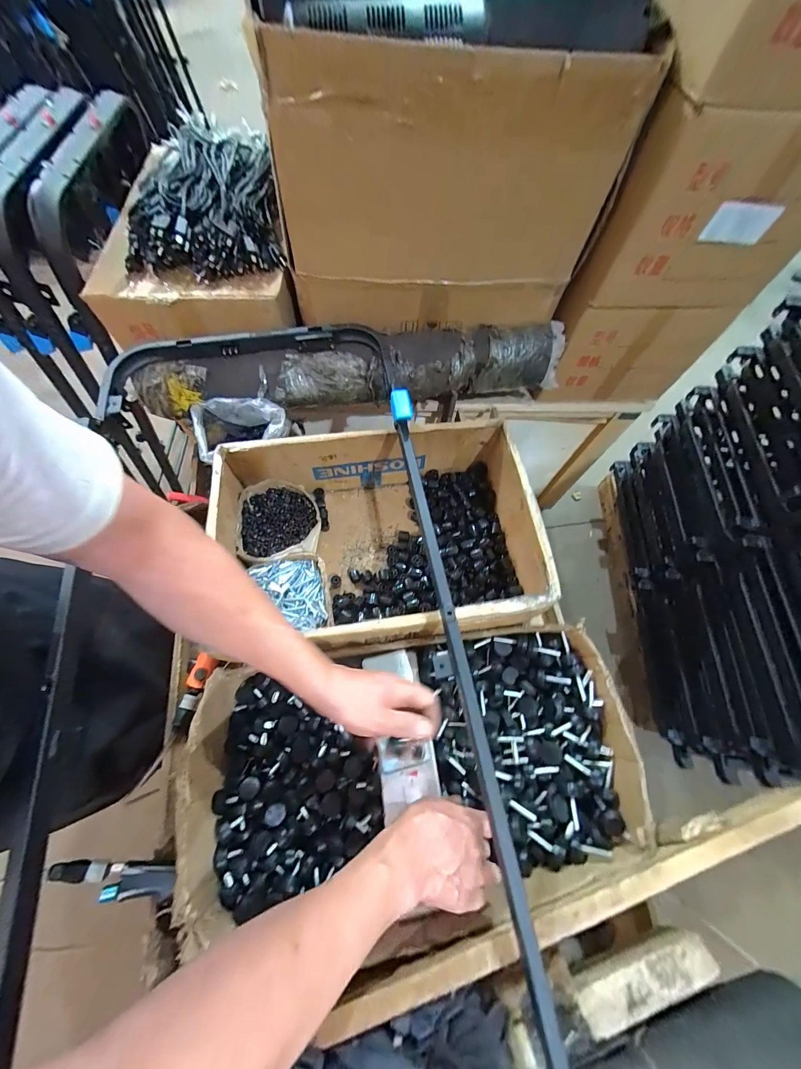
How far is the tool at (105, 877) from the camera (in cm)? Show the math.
Edge pixels: (46, 878), (175, 883)
Actual size parallel to the image plane ≈ 17.8 cm
Apparent size = √((175 - 46)² + (883 - 878)²) = 129 px
Focal length ≈ 350 px
Distance = focal length · actual size / apparent size = 350 · 17.8 / 129 = 48.3 cm
